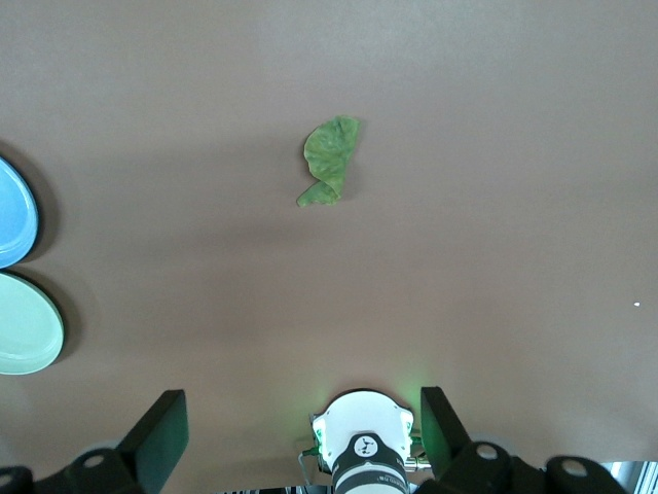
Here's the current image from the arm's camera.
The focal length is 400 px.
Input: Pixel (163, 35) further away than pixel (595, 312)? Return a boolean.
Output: false
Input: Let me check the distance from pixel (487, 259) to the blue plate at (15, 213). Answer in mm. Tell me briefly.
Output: About 712 millimeters.
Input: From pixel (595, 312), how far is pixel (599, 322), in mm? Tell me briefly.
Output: Around 25 millimeters.
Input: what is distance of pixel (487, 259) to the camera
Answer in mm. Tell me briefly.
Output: Somewhere near 628 millimeters.
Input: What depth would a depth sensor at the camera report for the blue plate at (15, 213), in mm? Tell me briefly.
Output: 573 millimeters or so.
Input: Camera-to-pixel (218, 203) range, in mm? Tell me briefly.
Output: Its depth is about 583 millimeters.
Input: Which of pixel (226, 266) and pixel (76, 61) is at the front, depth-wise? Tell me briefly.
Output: Pixel (76, 61) is in front.
